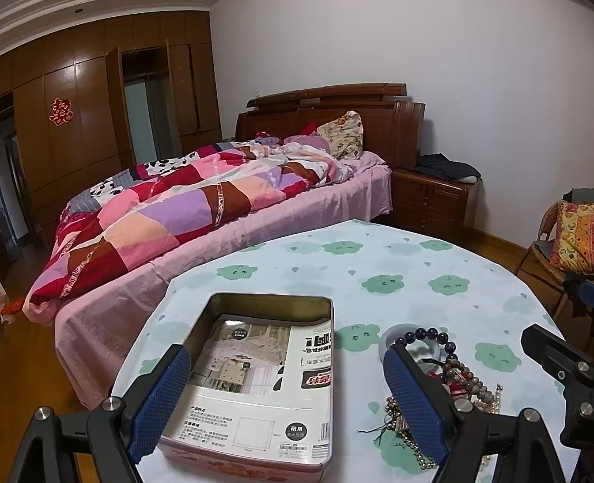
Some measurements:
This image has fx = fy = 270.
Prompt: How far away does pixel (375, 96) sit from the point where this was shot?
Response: Roughly 171.3 centimetres.

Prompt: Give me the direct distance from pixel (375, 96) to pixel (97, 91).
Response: Looks like 283.3 centimetres.

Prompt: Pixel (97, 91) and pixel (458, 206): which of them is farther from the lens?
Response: Pixel (97, 91) is further.

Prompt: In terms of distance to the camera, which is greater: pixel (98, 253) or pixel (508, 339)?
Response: Probably pixel (98, 253).

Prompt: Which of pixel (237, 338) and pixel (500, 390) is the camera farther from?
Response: Pixel (237, 338) is further.

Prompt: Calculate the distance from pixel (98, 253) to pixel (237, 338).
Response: Estimated: 70.3 centimetres.

